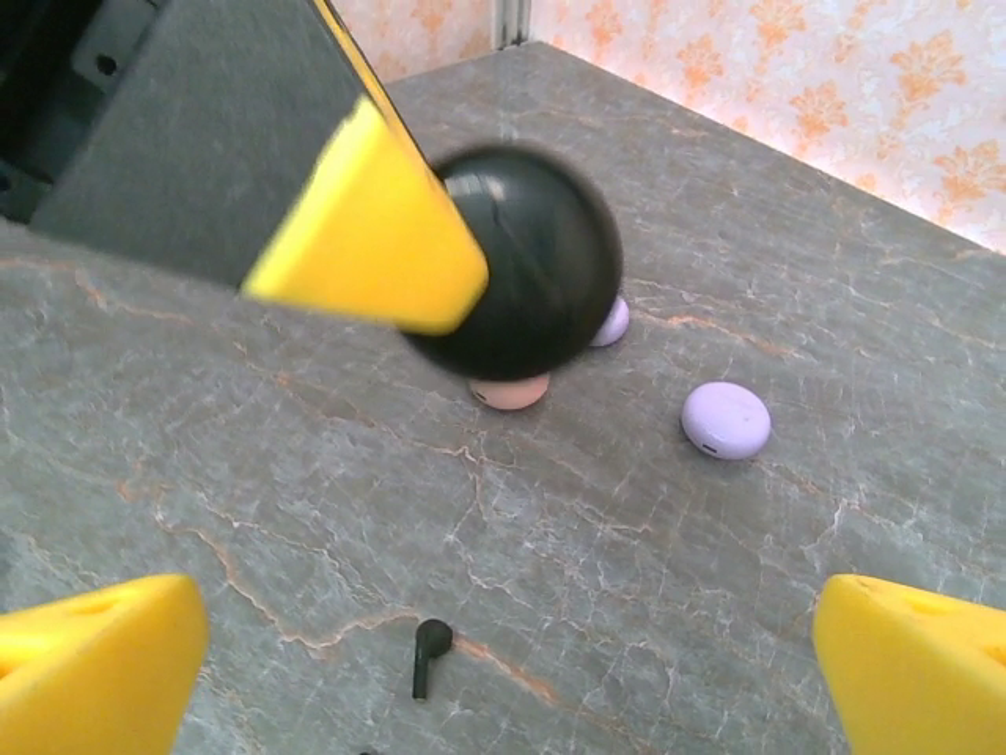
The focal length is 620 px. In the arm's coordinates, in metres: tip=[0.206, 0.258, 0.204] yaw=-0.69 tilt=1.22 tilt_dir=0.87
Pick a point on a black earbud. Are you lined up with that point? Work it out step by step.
Black earbud: at (428, 651)
Spot straight below the gripper: below the picture
Error right in the picture: about -0.030 m
Error up in the picture: about 0.055 m
Picture right, in the arm's axes = (cos(yaw), sin(yaw)) = (cos(-0.69), sin(-0.69)) = (0.771, -0.637)
Picture up, in the arm's axes = (-sin(yaw), cos(yaw)) = (0.637, 0.771)
Move = error right * picture right + error up * picture up = -0.030 * (0.771, -0.637) + 0.055 * (0.637, 0.771) = (0.012, 0.062) m
New position = tip + move = (0.206, 0.258) + (0.012, 0.062) = (0.218, 0.320) m
Distance to move = sqrt(0.012^2 + 0.062^2) = 0.063 m
Lined up (within 0.02 m)? 0.063 >= 0.02, so no
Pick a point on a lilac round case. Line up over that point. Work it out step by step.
Lilac round case: at (726, 419)
Spot straight below the gripper: below the picture
Error right in the picture: about 0.126 m
Error up in the picture: about 0.179 m
Picture right, in the arm's axes = (cos(yaw), sin(yaw)) = (cos(-0.69), sin(-0.69)) = (0.771, -0.637)
Picture up, in the arm's axes = (-sin(yaw), cos(yaw)) = (0.637, 0.771)
Move = error right * picture right + error up * picture up = 0.126 * (0.771, -0.637) + 0.179 * (0.637, 0.771) = (0.211, 0.058) m
New position = tip + move = (0.206, 0.258) + (0.211, 0.058) = (0.417, 0.316) m
Distance to move = sqrt(0.211^2 + 0.058^2) = 0.219 m
Lined up already (within 0.02 m)? 0.219 >= 0.02, so no
